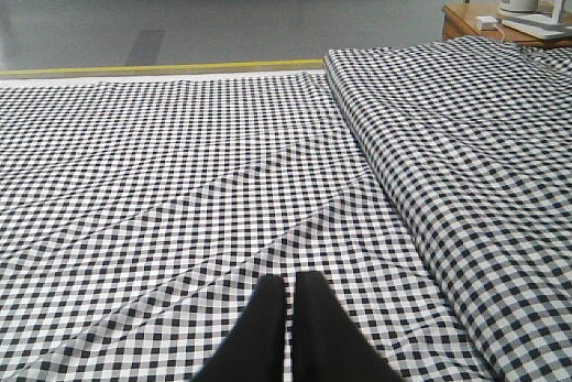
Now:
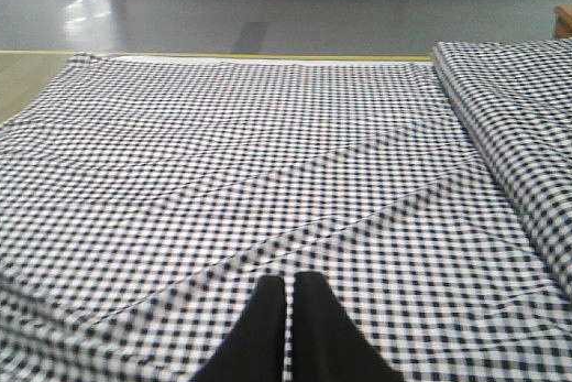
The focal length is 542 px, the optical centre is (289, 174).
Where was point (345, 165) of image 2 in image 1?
[234, 193]
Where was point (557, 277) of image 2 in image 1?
[451, 304]
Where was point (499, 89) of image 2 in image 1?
[389, 98]
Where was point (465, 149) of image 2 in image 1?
[358, 163]
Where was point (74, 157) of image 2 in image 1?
out of view
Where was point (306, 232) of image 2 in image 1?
[188, 280]
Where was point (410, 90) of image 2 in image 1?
[303, 102]
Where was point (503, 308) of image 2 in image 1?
[398, 348]
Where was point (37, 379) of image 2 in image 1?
out of view
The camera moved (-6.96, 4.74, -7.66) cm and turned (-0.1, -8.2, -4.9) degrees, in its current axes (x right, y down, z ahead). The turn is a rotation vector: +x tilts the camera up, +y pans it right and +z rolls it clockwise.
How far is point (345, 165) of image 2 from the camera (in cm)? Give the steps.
Same point in image 1: (234, 193)
Lens distortion: small
With the camera's turn undone = (234, 193) rotated by (0.1, 8.2, 4.9) degrees = (310, 191)
Parallax in x = 310 - 345 = -35 px
Pixels from centre = 310 - 289 = 21 px
Depth = (focal length * move right - pixels from centre * move ahead) / parallax = (542 * (-6.96) - 21 * (-7.66)) / (-35) = (-3772.32 - (-160.86)) / (-35) = -3611.46 / (-35) = 103.2 cm
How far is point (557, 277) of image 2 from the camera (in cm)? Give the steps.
Same point in image 1: (451, 304)
Lens distortion: small
With the camera's turn undone = (451, 304) rotated by (0.1, 8.2, 4.9) degrees = (527, 328)
Parallax in y = 328 - 277 = 51 px
Pixels from centre = 328 - 174 = 154 px
Depth = (focal length * move down - pixels from centre * move ahead) / parallax = (542 * 4.74 - 154 * (-7.66)) / 51 = (2569.08 - (-1179.64)) / 51 = 3748.72 / 51 = 73.5 cm
